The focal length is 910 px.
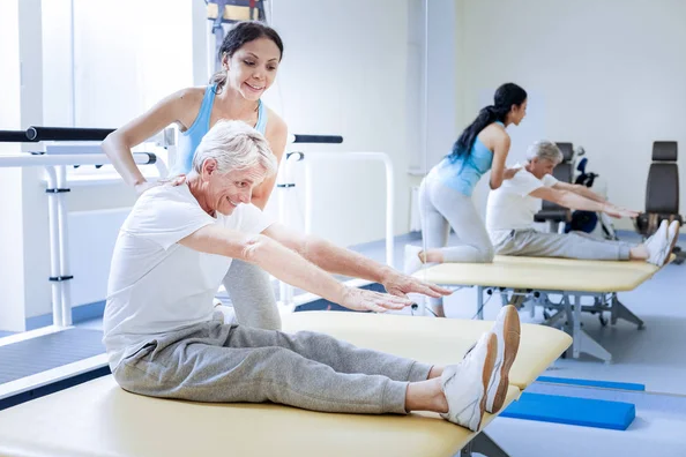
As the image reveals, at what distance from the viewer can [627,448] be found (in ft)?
8.73

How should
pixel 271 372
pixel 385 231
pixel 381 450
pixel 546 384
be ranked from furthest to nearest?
pixel 385 231 > pixel 546 384 > pixel 271 372 > pixel 381 450

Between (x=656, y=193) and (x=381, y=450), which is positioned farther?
(x=656, y=193)

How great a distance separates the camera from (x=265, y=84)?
8.03 feet

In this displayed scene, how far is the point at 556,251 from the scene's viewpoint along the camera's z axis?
12.5ft

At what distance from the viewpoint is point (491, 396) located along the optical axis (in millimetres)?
1765

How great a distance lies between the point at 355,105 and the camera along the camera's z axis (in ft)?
12.9

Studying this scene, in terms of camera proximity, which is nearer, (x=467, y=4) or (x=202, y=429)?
(x=202, y=429)

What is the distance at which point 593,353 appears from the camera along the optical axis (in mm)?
3400

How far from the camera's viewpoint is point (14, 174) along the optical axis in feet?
12.1

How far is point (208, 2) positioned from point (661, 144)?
1.79 meters

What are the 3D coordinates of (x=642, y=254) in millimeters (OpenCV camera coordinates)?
(1110, 96, 3359)

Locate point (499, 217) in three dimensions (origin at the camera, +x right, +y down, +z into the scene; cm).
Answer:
(64, -4, 370)

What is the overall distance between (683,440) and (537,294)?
0.98 meters

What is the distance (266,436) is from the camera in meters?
1.67

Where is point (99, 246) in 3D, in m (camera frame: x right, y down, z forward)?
(-1.12, 0.08, 4.18)

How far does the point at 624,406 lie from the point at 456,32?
1.49 meters

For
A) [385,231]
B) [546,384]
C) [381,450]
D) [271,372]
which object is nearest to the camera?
[381,450]

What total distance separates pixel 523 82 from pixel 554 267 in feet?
2.74

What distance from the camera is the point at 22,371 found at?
2622 millimetres

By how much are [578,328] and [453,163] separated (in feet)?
2.68

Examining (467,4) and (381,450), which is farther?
(467,4)

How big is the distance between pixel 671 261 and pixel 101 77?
8.00 ft
